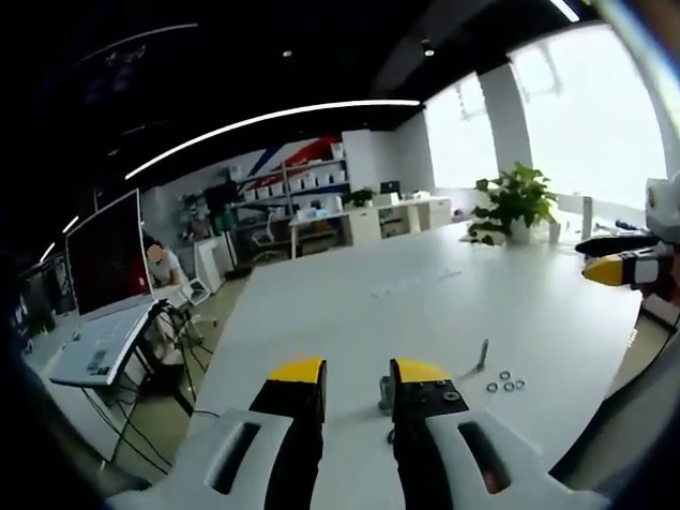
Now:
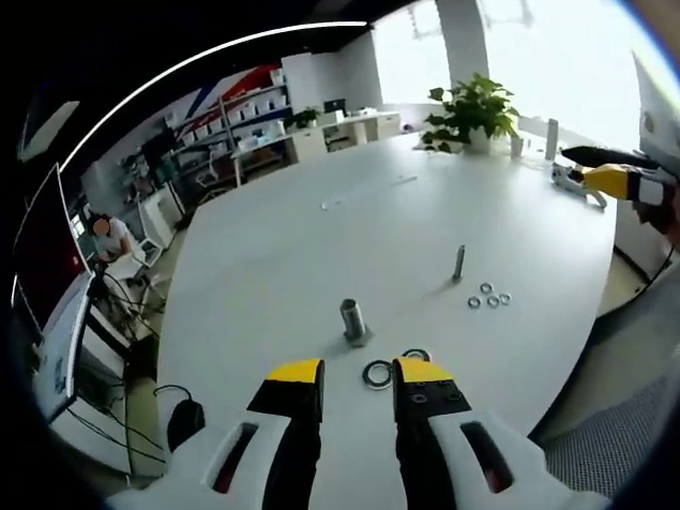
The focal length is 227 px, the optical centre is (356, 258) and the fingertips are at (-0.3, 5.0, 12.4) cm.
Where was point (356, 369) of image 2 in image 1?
[383, 432]
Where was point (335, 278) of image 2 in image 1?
[376, 358]
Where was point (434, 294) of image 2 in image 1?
[459, 379]
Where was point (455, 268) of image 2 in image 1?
[479, 358]
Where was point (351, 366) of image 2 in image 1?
[381, 430]
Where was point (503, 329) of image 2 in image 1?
[515, 409]
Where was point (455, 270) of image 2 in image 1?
[479, 360]
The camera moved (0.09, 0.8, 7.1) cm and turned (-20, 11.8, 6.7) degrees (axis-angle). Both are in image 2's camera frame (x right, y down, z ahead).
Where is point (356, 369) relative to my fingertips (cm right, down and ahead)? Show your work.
Same point in image 1: (383, 432)
Lens distortion: too large to triangulate
Estimated depth ≈ 24.1 cm
Right of the camera ≈ 0.0 cm
Down from the camera ≈ 12.7 cm
Offset = (right, down, depth) - fingertips = (0.0, 12.7, 24.1) - (-0.3, 5.0, 12.4) = (0.3, 7.7, 11.7) cm
Between the fingers? no
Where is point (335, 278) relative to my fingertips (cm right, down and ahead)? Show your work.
Same point in image 1: (376, 358)
Lens distortion: small
Without the rotation = (376, 358) rotated by (20, -11.8, -6.7) degrees = (335, 273)
Parallax in y = 273 - 278 = -5 px, too small to triangulate
Estimated depth ≈ 36.5 cm
Right of the camera = (x - centre x) · depth / focal length = (335 - 356) · 36.5 / 227 = -3.4 cm
Down from the camera = (y - centre y) · depth / focal length = (278 - 258) · 36.5 / 227 = 3.2 cm
Offset = (right, down, depth) - fingertips = (-3.4, 3.2, 36.5) - (-0.3, 5.0, 12.4) = (-3.1, -1.8, 24.1) cm
Between the fingers? no
